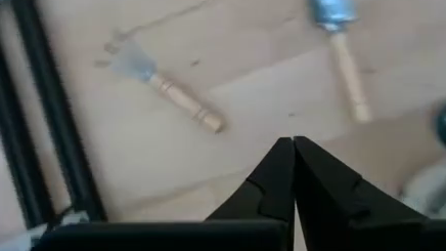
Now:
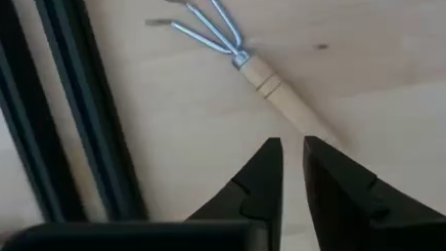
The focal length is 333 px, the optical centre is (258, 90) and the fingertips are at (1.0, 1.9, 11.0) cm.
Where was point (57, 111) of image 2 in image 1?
[37, 135]
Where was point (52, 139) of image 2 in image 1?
[33, 160]
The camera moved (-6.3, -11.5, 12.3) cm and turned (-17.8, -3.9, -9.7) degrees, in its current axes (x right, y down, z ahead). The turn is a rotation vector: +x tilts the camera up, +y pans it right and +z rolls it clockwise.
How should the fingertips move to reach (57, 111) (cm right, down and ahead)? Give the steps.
Same point in image 1: (37, 135)
Lens distortion: small
With the camera's turn undone = (37, 135) rotated by (17.8, 3.9, 9.7) degrees = (68, -4)
Parallax in y = -4 - 111 = -115 px
Pixels from centre = -4 - 90 = -94 px
Depth = (focal length * move down - pixels from centre * move ahead) / parallax = (333 * (-11.5) - (-94) * 12.3) / (-115) = (-3829.5 - (-1156.2)) / (-115) = -2673.3 / (-115) = 23.2 cm
Right of the camera ~ -14.2 cm
Down from the camera ~ 1.4 cm
Offset = (right, down, depth) - fingertips = (-14.2, 1.4, 23.2) - (1.0, 1.9, 11.0) = (-15.2, -0.5, 12.2) cm
If I closed now, would that point be between the fingertips? no
